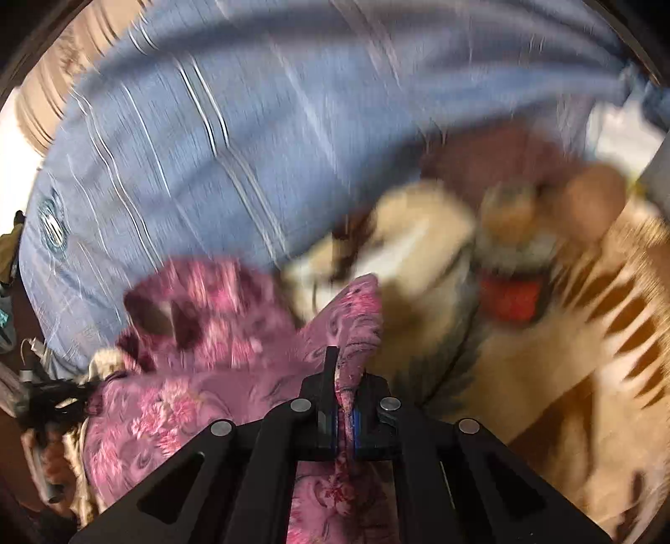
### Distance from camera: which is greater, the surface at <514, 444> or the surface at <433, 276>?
surface at <433, 276>

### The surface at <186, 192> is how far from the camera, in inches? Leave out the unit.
7.8

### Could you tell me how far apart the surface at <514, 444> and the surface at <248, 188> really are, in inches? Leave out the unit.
10.0

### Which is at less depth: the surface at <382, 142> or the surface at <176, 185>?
surface at <382, 142>

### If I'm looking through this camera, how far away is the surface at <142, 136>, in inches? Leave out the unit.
6.7

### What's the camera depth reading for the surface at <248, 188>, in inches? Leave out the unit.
7.5

